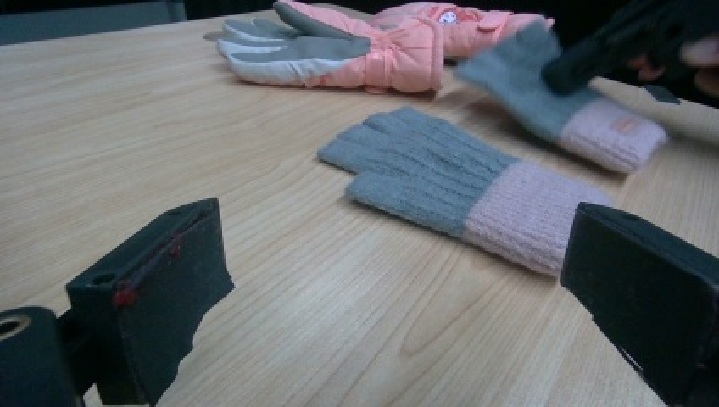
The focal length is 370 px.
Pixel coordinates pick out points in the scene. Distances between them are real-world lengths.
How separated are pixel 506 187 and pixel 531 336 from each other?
80mm

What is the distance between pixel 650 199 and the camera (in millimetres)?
231

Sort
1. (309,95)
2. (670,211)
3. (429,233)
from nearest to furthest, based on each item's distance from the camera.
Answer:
1. (429,233)
2. (670,211)
3. (309,95)

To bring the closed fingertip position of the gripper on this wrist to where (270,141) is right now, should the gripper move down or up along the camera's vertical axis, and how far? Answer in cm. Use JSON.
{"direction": "up", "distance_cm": 5.0}

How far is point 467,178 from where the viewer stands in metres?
0.207

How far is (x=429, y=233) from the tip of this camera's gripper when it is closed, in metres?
0.082

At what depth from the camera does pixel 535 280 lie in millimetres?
170

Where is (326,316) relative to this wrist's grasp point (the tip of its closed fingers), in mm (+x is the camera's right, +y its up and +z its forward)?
(-23, -37, 33)

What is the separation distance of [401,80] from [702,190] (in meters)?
0.227

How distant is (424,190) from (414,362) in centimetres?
9.2

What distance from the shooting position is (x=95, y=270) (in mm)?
62

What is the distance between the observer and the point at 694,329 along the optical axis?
0.061m

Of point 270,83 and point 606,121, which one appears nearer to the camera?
point 606,121

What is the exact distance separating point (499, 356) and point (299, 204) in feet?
0.394

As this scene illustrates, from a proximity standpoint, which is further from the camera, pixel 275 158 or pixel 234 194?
pixel 275 158

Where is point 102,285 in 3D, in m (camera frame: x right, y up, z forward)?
(-0.040, -0.013, 0.057)

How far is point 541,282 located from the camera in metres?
0.169

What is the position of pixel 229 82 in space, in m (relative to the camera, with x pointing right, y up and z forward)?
(-0.115, 0.108, 0.326)

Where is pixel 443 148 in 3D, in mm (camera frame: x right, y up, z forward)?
(53, 35, 235)

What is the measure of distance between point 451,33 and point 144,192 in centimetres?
32.8

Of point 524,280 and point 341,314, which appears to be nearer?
point 341,314

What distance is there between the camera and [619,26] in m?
0.257

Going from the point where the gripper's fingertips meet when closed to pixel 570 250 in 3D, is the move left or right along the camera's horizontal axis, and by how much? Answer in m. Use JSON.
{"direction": "right", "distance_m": 0.043}

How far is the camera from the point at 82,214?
0.181 m

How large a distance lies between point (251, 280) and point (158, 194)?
0.273 feet

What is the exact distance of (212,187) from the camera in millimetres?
206

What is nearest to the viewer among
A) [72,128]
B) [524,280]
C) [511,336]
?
[511,336]
